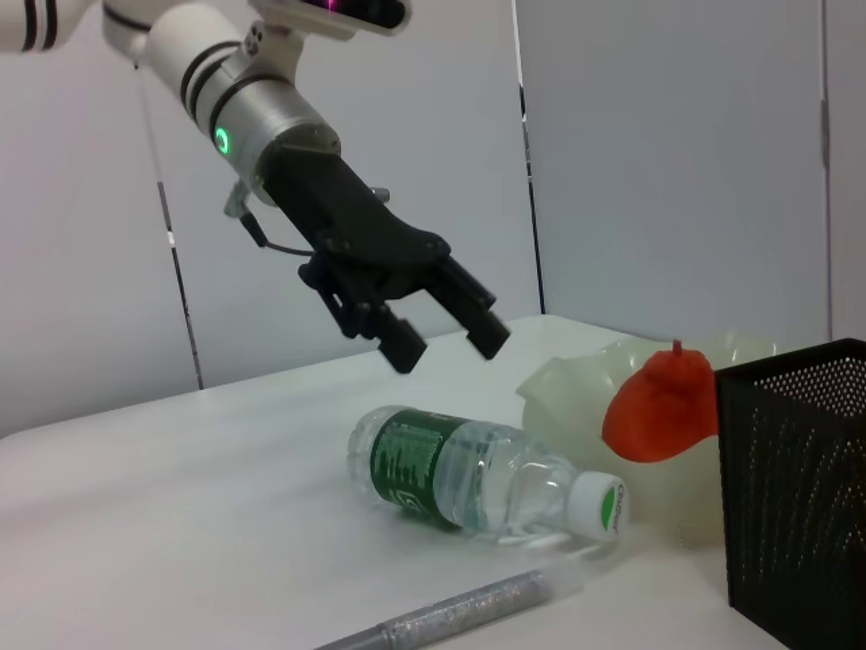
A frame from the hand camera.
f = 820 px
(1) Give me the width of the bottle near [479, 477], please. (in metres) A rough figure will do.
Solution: Looks like 0.06 m.
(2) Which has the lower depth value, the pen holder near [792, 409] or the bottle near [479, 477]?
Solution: The pen holder, I think.
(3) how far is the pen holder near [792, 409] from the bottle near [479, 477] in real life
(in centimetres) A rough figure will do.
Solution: ~18 cm
